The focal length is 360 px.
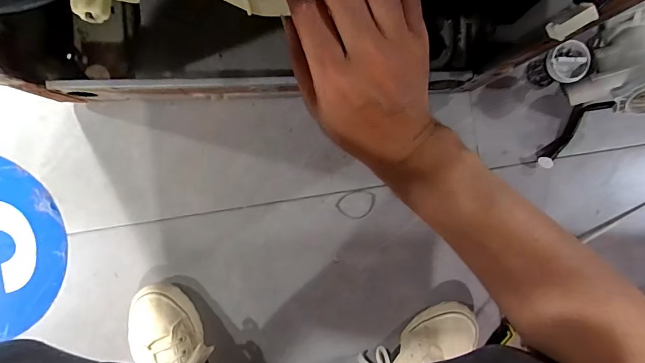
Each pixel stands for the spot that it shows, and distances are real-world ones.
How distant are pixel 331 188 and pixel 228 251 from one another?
0.637ft

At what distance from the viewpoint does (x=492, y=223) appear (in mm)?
218

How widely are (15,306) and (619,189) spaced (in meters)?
0.984

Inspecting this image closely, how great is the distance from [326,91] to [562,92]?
533 mm

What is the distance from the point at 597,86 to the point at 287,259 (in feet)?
1.744

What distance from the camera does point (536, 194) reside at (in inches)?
22.48

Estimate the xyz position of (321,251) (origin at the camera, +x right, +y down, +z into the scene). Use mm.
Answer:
(-2, 113, 577)

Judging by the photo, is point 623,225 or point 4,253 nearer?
point 4,253

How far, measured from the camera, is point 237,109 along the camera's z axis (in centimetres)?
55.9

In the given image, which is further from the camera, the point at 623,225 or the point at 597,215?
the point at 623,225

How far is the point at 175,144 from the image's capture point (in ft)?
1.862

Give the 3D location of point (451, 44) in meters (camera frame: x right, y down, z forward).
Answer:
(0.189, -0.200, 0.526)

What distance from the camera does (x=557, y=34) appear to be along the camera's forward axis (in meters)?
0.249

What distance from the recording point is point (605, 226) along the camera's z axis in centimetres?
60.9

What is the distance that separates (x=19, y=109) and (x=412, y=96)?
2.098 feet

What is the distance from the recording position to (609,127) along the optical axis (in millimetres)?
649

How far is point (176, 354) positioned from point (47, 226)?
294mm

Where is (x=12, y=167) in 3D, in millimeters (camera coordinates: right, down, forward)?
(-490, -22, 569)

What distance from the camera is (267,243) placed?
22.70 inches

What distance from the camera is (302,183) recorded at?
577mm

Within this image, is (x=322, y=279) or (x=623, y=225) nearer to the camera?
(x=322, y=279)
